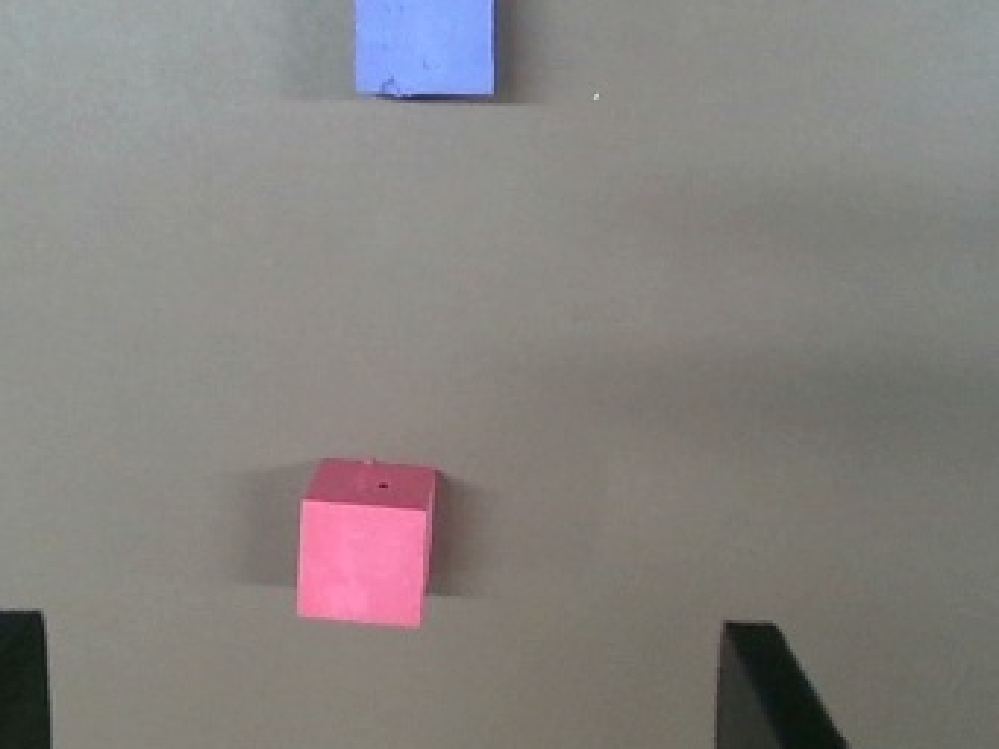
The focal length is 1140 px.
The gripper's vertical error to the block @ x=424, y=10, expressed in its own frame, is 14.0 centimeters up.
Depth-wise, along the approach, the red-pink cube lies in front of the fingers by 36.6 centimeters.
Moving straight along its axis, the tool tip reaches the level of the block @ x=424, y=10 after 35.2 centimeters.
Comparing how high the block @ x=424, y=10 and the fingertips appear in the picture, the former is higher.
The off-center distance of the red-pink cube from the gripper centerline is 3.3 centimeters left.
